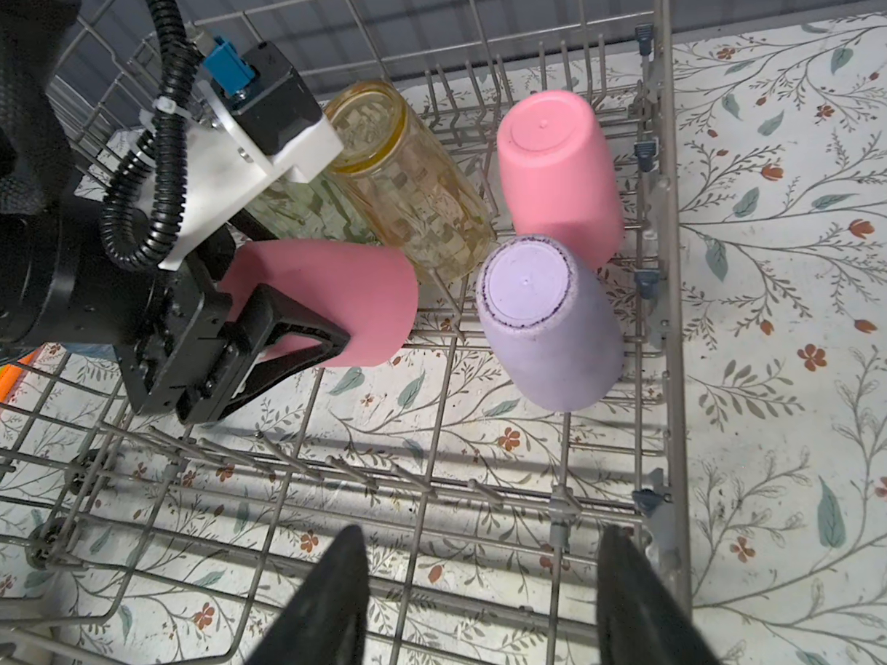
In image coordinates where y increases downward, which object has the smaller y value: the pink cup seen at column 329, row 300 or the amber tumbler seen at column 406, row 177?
the amber tumbler
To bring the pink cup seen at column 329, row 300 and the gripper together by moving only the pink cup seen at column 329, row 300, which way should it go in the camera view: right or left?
right
